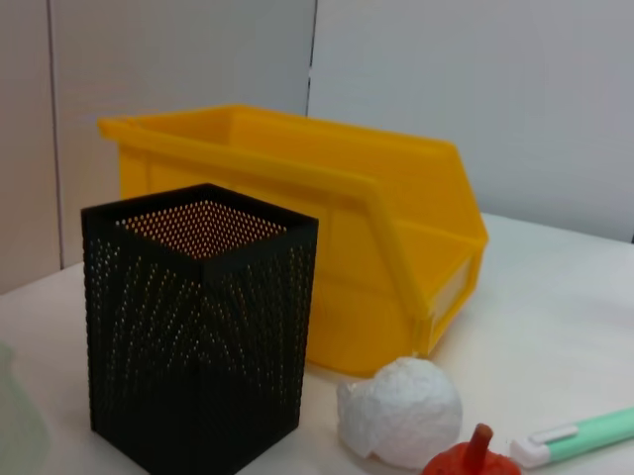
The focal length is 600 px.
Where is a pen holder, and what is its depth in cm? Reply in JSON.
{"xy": [199, 328], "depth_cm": 22.0}
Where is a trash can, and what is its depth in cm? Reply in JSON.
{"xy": [327, 228], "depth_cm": 32.1}
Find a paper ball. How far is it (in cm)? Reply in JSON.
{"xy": [401, 410], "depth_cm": 26.7}
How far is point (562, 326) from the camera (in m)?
0.436
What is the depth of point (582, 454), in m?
0.302
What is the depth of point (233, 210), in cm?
29.2
